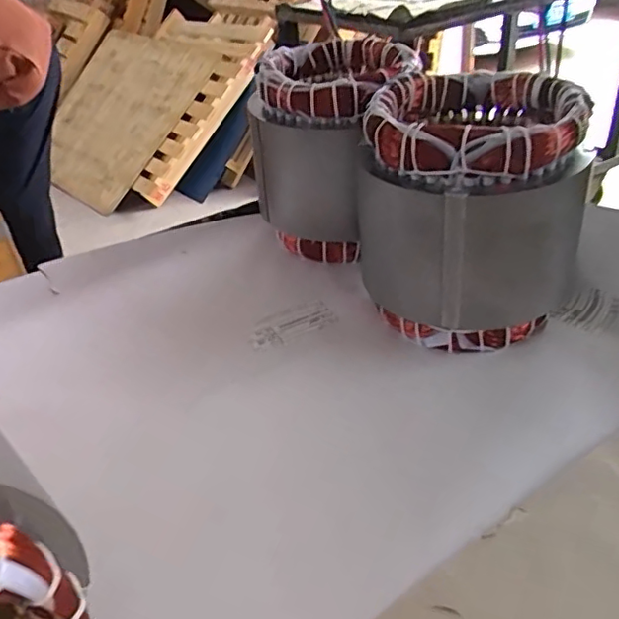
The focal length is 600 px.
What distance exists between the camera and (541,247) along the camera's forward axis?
410mm

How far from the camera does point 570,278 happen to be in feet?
1.46

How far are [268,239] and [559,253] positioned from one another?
282 mm

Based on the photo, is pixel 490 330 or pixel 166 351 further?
pixel 166 351

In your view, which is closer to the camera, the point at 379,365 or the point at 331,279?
the point at 379,365

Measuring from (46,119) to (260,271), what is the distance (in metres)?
1.40

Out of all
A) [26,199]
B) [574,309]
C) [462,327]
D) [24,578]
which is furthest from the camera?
[26,199]

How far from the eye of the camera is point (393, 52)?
0.53 metres

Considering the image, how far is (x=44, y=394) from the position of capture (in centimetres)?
44.5

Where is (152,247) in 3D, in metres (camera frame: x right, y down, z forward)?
(-0.154, -0.061, 0.588)

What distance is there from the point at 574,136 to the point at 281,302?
0.853ft

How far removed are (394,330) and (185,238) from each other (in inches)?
9.63

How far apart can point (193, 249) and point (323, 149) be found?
17.8 cm

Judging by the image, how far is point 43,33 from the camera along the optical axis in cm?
170.6

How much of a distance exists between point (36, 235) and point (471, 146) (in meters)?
1.75

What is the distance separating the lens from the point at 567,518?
313 millimetres

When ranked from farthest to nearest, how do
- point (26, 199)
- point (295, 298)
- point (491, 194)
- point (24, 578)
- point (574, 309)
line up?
point (26, 199)
point (295, 298)
point (574, 309)
point (491, 194)
point (24, 578)

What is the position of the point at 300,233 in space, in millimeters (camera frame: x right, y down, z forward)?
(-9, -69, 545)

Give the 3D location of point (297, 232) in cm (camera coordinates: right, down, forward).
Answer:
(-1.1, -7.0, 54.5)

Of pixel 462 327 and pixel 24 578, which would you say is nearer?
pixel 24 578

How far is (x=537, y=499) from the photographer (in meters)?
0.32

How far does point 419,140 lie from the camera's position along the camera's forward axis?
1.193 feet

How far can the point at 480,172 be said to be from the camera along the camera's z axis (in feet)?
1.19
